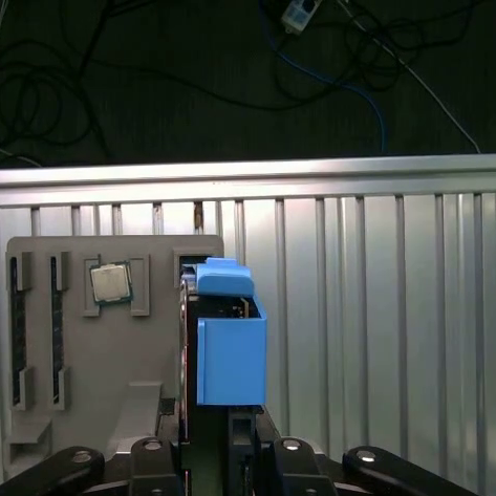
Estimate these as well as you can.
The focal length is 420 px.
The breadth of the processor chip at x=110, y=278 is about 1.4 in.
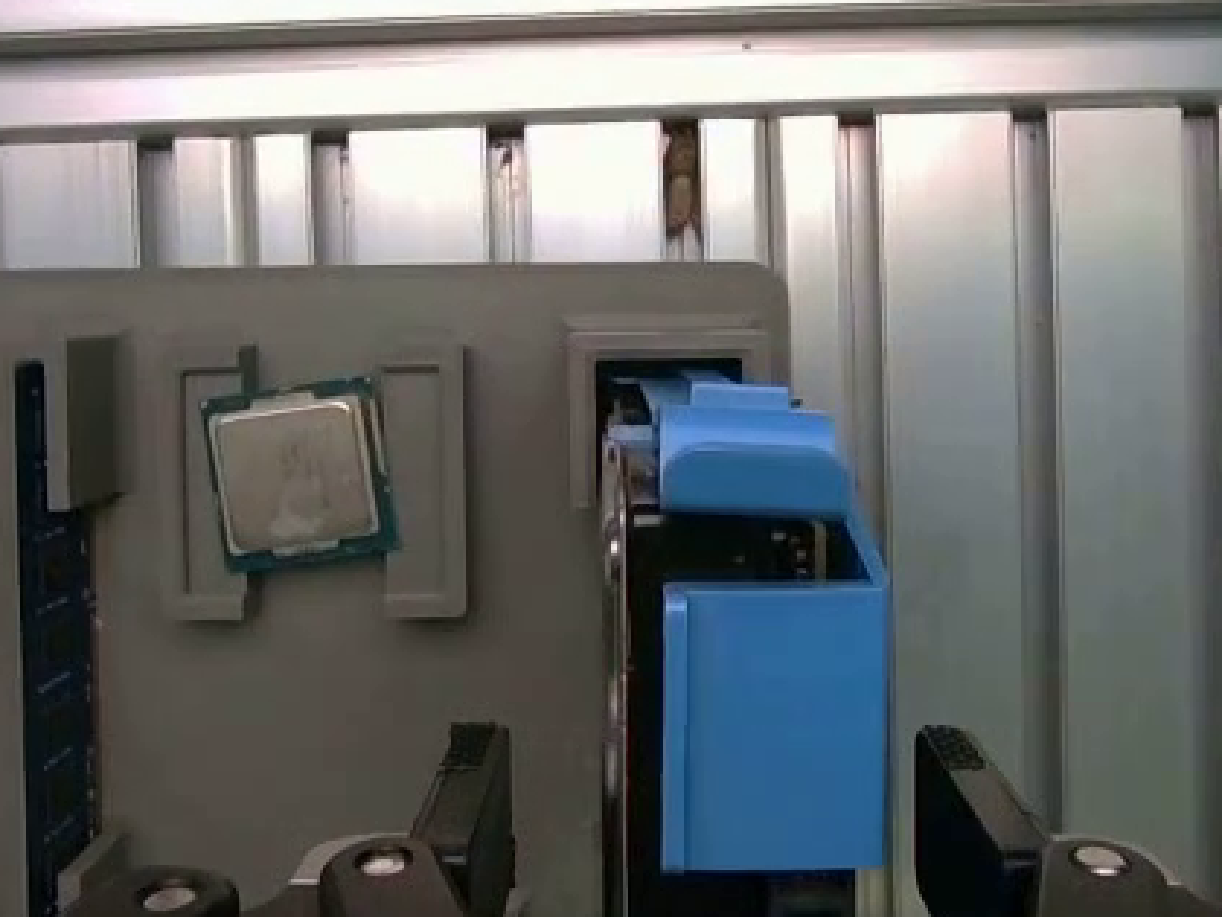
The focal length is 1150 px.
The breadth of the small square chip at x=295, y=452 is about 1.4 in.
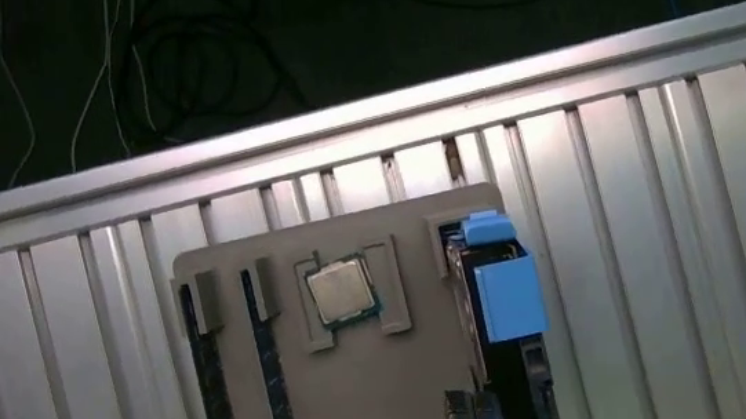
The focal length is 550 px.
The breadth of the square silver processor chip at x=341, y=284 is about 1.3 in.
